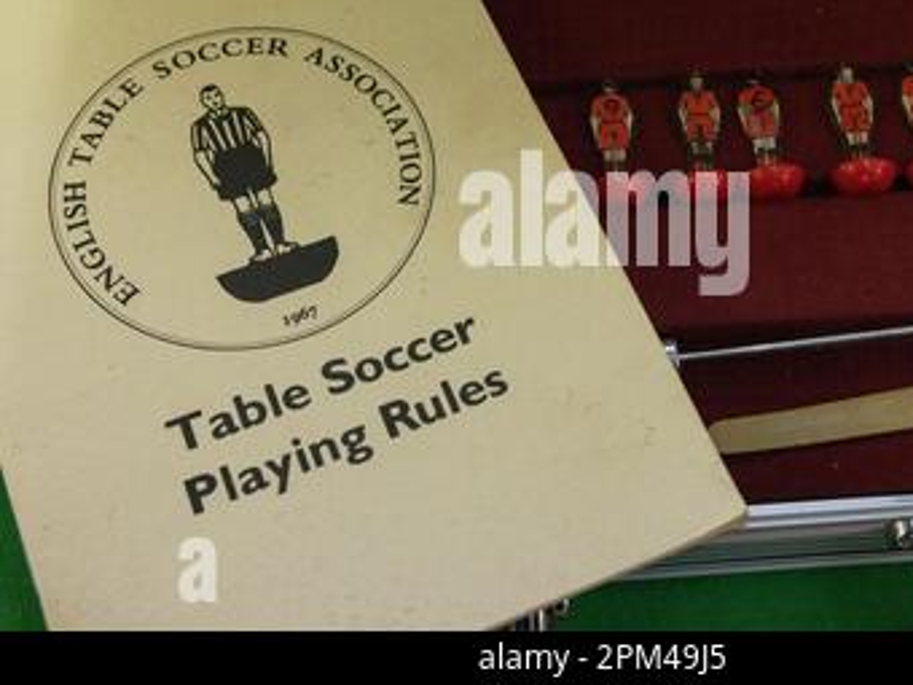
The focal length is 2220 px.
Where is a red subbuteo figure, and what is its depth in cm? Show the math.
Pixel: (857, 138)
Edge pixels: (844, 65), (868, 194)
Span in pixels = sqrt((868 - 844)**2 + (194 - 65)**2) = 131 px
Actual span ~ 3.3 cm
Distance = focal length * actual span / span in pixels = 2220 * 3.3 / 131 = 55.9 cm
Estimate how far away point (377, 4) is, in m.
0.53
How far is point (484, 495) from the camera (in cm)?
47.2
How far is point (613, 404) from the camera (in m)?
0.48
